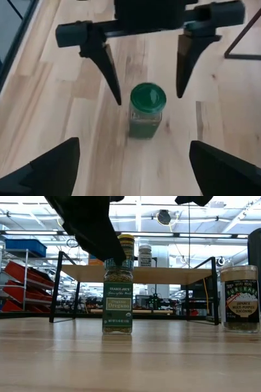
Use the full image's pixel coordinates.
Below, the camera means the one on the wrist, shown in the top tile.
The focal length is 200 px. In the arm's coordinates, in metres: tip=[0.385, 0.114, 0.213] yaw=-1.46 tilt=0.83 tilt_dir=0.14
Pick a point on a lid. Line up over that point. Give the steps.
Lid: at (148, 96)
Spot straight below the gripper: (129, 192)
Offset right in the image ~ 0.024 m
Offset up in the image ~ 0.098 m
Image right, in the arm's axes = (cos(yaw), sin(yaw)) = (cos(-1.46), sin(-1.46)) = (0.111, -0.994)
Image up, in the arm's axes = (-sin(yaw), cos(yaw)) = (0.994, 0.111)
Move = offset right * image right + offset up * image up = 0.024 * (0.111, -0.994) + 0.098 * (0.994, 0.111) = (0.100, -0.013) m
Goal = tip + move = (0.385, 0.114) + (0.100, -0.013) = (0.485, 0.101) m
Distance to move = sqrt(0.100**2 + (-0.013)**2) = 0.101 m
Lined up before the move (within 0.02 m)? 0.101 >= 0.02, so no
